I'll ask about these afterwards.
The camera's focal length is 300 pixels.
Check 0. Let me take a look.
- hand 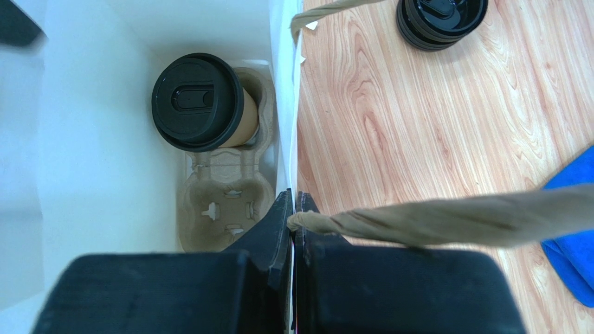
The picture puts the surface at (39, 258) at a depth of 167 millimeters.
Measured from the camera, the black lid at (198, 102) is 252 millimeters away.
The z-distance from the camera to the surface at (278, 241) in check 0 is 86 millimeters.
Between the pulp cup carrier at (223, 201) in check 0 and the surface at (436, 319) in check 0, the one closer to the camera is the surface at (436, 319) in check 0.
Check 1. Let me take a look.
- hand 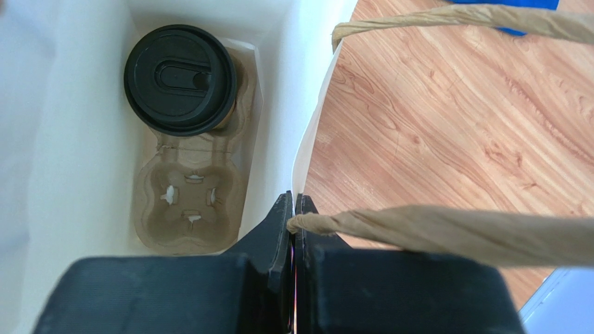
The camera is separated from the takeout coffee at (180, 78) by 252 millimeters.
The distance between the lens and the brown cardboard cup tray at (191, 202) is 317 millimeters.
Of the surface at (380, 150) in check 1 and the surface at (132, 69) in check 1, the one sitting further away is the surface at (380, 150) in check 1.
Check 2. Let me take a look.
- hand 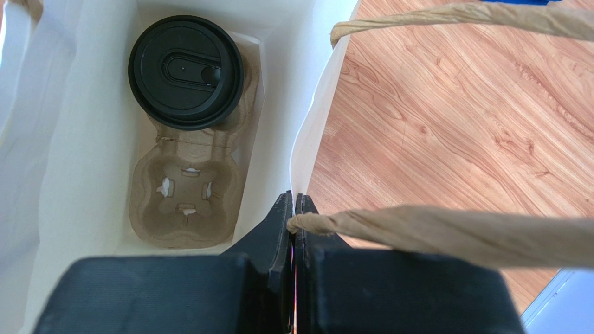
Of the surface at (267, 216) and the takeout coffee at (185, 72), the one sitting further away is the takeout coffee at (185, 72).
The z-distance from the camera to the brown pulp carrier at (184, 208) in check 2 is 315 millimeters.
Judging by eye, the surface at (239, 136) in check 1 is 312 millimeters from the camera.
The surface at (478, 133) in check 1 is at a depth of 378 millimeters.
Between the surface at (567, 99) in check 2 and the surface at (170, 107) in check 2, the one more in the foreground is the surface at (170, 107) in check 2.
